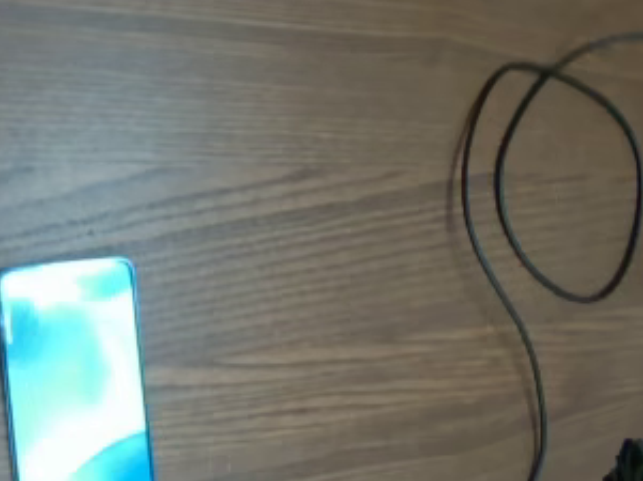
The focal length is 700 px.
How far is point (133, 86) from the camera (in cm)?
41.7
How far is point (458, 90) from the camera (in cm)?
53.1
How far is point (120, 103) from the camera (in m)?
0.41
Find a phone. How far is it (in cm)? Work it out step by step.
Position in the image: (65, 302)
Edge pixels: (8, 413), (144, 400)
Apparent size = sqrt((144 - 8)^2 + (413 - 400)^2) = 137 px
Physical size: about 7.3 cm
Depth = focal length * physical size / apparent size = 700 * 7.3 / 137 = 37.3 cm
